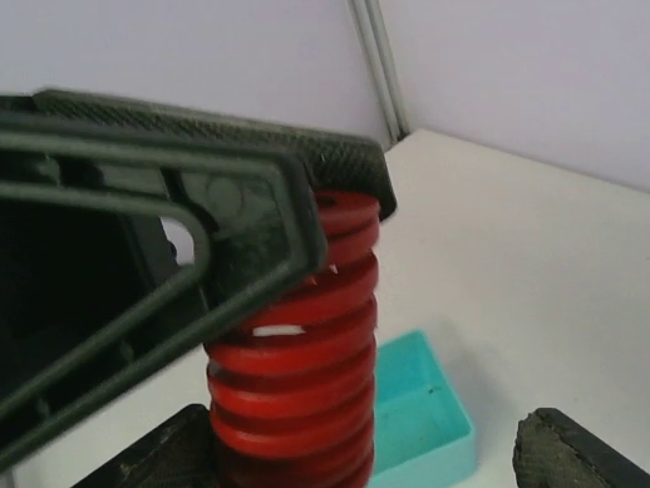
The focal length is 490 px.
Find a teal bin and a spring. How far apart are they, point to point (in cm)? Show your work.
Teal bin: pixel (424, 425), depth ~ 42.4 cm
Spring: pixel (290, 375), depth ~ 7.8 cm
Difference in the image plane ~ 13.9 cm
Depth difference = 42.4 - 7.8 = 34.6 cm
Total distance = sqrt(difference in the image plane**2 + depth difference**2) = sqrt(13.9**2 + 34.6**2) = 37.3 cm
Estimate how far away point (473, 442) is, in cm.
35.4
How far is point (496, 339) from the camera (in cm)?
47.1
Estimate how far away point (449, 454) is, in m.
0.35
